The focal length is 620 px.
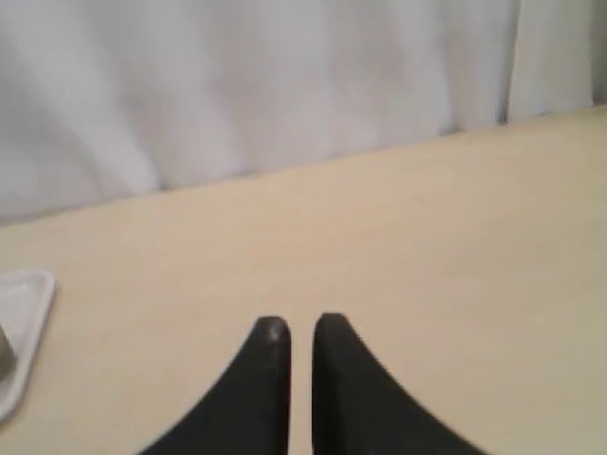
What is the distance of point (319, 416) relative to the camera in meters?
0.102

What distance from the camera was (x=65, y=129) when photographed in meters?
0.655

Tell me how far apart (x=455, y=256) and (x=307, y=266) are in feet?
0.393

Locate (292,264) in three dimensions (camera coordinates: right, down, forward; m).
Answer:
(-0.010, 0.031, 0.528)

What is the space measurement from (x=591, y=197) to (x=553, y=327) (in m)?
0.193

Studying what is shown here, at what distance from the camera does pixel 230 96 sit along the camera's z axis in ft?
2.187

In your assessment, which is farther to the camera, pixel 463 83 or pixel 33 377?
pixel 463 83

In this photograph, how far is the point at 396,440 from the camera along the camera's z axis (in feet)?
0.242

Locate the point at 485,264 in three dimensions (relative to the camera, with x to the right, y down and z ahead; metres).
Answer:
(0.141, 0.028, 0.491)

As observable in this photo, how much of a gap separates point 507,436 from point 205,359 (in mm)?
200

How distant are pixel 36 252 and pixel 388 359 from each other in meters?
0.383

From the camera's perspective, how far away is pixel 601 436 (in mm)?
339

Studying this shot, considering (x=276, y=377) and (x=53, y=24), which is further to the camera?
(x=53, y=24)

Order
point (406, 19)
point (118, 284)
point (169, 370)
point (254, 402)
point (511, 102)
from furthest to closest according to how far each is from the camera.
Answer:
point (511, 102)
point (406, 19)
point (118, 284)
point (169, 370)
point (254, 402)

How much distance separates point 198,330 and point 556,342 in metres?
0.246

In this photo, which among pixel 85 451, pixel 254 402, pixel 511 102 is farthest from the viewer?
pixel 511 102

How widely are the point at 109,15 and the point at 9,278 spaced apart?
26.8 cm

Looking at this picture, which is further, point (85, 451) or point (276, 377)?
point (85, 451)

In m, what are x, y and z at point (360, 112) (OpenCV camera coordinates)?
(0.064, -0.129, 0.702)

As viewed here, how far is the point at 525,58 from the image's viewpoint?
27.72 inches

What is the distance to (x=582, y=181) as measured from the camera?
1.926 ft

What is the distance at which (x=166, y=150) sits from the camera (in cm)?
68.4

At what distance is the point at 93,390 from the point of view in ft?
1.383
